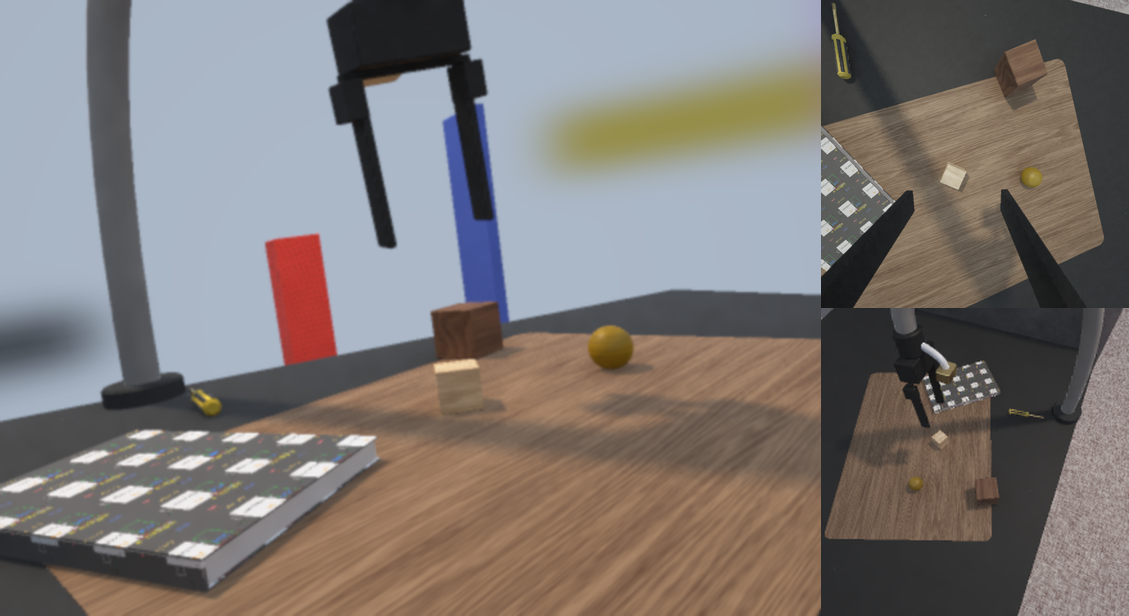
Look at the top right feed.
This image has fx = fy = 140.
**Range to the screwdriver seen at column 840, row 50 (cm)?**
Depth: 21.4 centimeters.

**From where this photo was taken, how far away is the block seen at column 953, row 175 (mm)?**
About 241 millimeters from the camera.

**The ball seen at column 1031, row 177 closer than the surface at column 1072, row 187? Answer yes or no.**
Yes.

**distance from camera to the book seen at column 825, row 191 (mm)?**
Roughly 221 millimeters.

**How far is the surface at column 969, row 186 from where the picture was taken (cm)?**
Approximately 28.3 centimeters.

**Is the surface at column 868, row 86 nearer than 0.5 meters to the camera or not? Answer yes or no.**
Yes.

